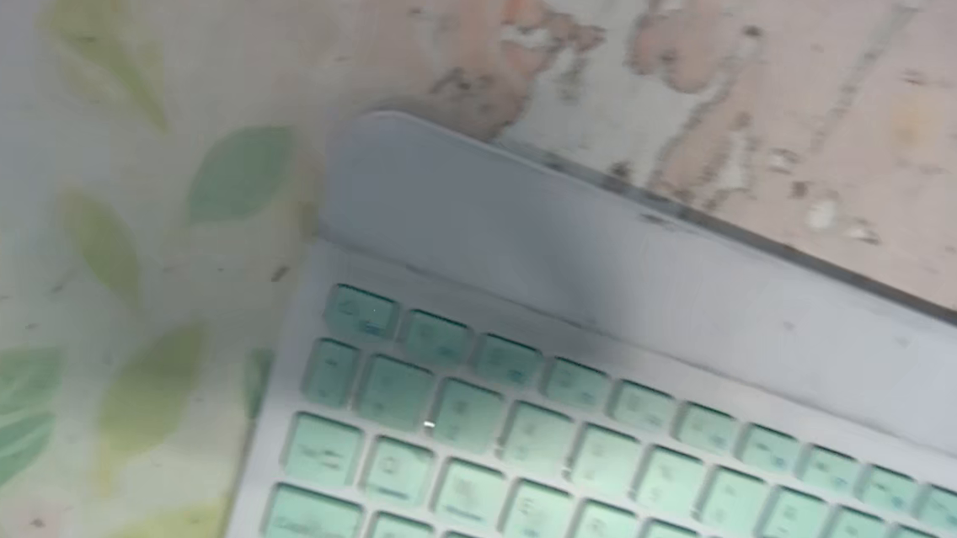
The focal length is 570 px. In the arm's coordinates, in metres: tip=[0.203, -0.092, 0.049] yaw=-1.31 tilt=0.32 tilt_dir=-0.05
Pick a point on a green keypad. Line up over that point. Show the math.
Green keypad: at (472, 407)
Going straight down, the gripper lands at: (486, 414)
Error right in the image: about -0.004 m
Error up in the image: about 0.001 m
Image right, in the arm's axes = (cos(yaw), sin(yaw)) = (cos(-1.31), sin(-1.31)) = (0.258, -0.966)
Image up, in the arm's axes = (-sin(yaw), cos(yaw)) = (0.966, 0.258)
Move = error right * image right + error up * image up = -0.004 * (0.258, -0.966) + 0.001 * (0.966, 0.258) = (0.000, 0.004) m
Target = tip + move = (0.203, -0.092) + (0.000, 0.004) = (0.203, -0.088) m
Length of the move = sqrt(0.000^2 + 0.004^2) = 0.004 m
Lined up already (within 0.02 m)? 0.004 < 0.02, so yes
